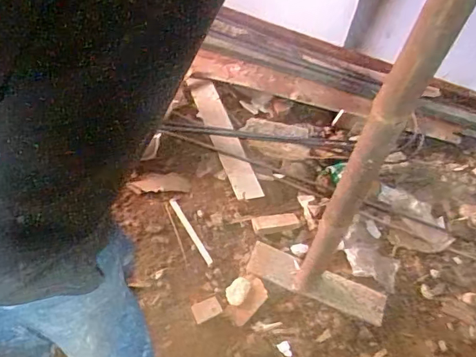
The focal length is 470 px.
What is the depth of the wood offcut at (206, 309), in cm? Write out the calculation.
Endpoints: (193, 315), (220, 303)
Actual size ≈ 8.0 cm
Apparent size = √((220 - 193)² + (315 - 303)²) = 30 px
Depth = focal length · actual size / apparent size = 470 · 8.0 / 30 = 125.3 cm
